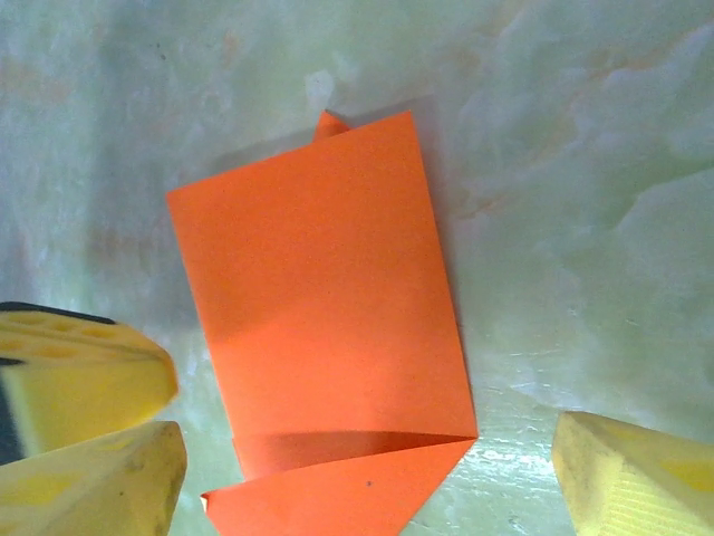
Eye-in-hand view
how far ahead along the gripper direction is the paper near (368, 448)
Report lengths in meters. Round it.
0.04 m
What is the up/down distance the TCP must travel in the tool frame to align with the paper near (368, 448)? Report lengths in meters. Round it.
0.04 m down
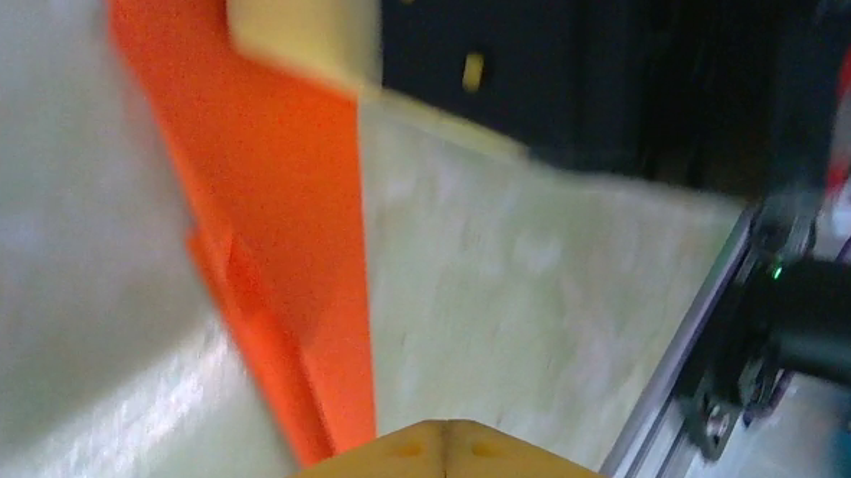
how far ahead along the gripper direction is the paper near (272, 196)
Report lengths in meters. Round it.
0.04 m
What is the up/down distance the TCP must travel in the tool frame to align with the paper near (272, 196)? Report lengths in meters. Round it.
0.02 m up
